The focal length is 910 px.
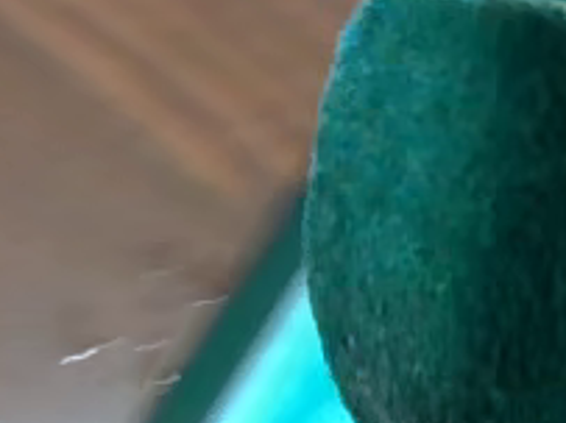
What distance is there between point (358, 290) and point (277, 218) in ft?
0.41

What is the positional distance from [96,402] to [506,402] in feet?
0.49

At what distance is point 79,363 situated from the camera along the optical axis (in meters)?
0.22

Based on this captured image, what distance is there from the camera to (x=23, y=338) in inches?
8.56

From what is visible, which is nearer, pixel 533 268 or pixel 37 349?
pixel 533 268

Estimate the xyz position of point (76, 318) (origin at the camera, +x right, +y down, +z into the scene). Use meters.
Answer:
(-0.044, 0.024, 0.217)

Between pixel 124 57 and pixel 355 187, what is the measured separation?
0.456ft

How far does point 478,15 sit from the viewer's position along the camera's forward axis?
92 mm

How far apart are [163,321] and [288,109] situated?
0.183 ft

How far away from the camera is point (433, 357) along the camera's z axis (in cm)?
8.3

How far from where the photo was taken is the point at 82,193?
0.722ft

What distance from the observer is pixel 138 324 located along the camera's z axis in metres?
0.21

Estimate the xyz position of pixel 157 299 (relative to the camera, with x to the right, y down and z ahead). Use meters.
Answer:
(-0.027, 0.020, 0.215)

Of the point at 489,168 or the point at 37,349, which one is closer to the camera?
the point at 489,168

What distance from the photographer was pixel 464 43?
9.1cm

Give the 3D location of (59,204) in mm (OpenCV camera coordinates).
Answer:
(-48, -1, 220)

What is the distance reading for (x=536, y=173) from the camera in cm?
8.3

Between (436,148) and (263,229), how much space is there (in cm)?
12.7

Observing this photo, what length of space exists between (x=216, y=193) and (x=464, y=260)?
0.450 ft

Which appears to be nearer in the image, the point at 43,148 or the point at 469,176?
the point at 469,176

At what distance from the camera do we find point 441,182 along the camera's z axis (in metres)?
0.09
